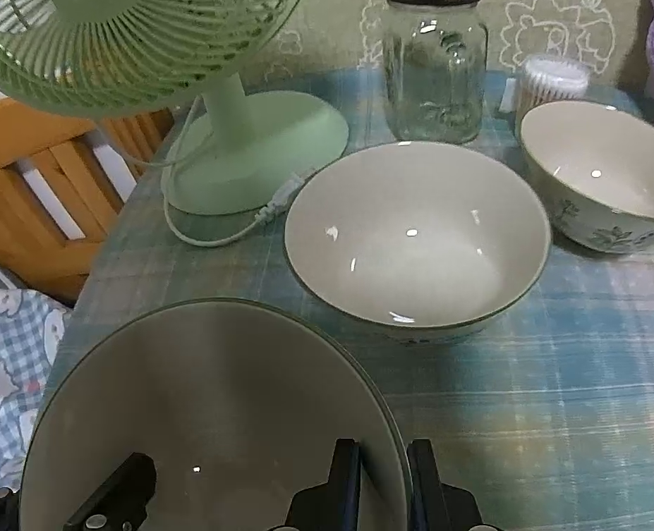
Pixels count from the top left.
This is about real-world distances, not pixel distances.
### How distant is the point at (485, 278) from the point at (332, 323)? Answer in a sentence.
From the point at (332, 323) to the point at (485, 278) it is 3.6 inches.

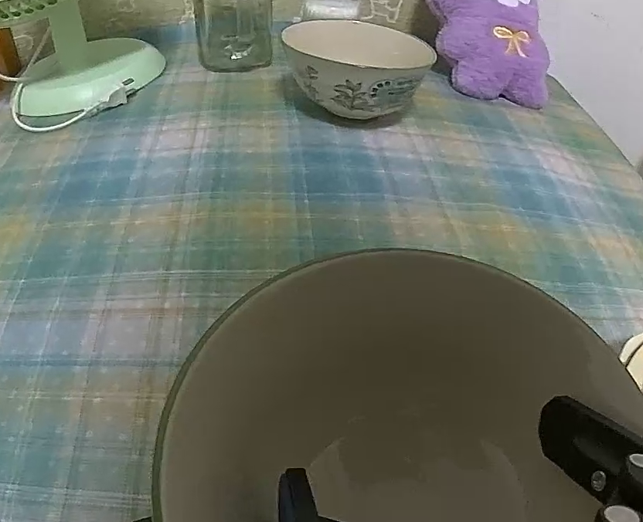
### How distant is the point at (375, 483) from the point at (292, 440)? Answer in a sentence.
From the point at (292, 440) to the point at (375, 483) it is 1.3 inches.

